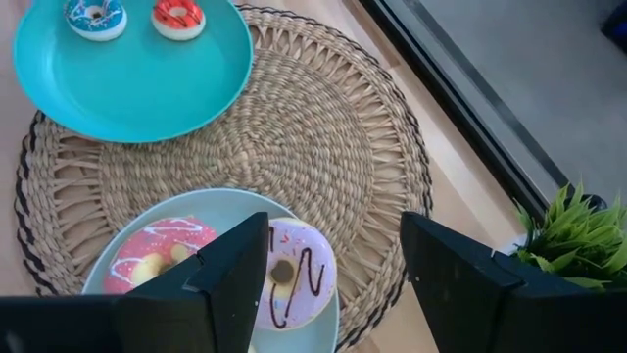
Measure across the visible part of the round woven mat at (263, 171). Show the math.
Physical span ~ 37.8 cm
Opposite edges: (29, 127), (432, 204)
Span in pixels = sqrt((432 - 29)**2 + (204 - 127)**2) = 410 px
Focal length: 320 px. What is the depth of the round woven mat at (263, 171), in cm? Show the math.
Distance from the camera = focal length * physical span / span in pixels = 320 * 37.8 / 410 = 29.5 cm
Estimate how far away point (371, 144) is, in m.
0.335
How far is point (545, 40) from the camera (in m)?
1.997
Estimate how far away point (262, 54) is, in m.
0.346
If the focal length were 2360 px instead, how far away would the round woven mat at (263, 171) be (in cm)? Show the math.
Distance from the camera = focal length * physical span / span in pixels = 2360 * 37.8 / 410 = 217.6 cm
